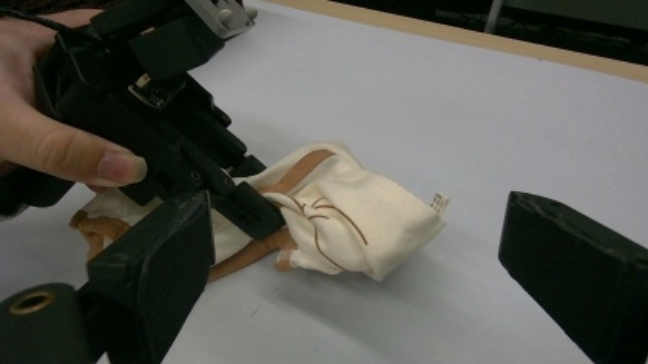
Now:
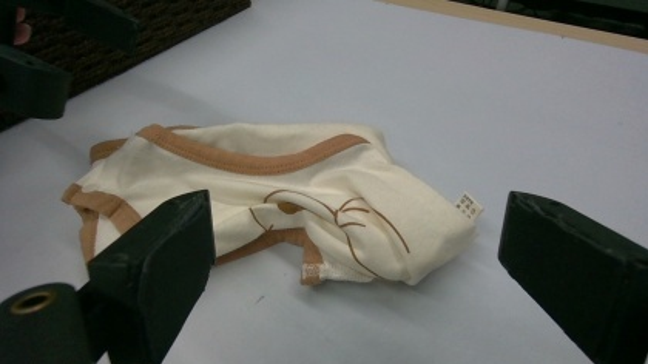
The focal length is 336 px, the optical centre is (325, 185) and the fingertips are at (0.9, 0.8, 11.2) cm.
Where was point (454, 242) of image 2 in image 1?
[416, 232]
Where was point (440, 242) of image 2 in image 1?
[400, 232]
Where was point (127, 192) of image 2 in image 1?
[129, 215]
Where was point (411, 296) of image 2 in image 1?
[379, 292]
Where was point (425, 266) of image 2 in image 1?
[385, 256]
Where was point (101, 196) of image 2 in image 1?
[105, 221]
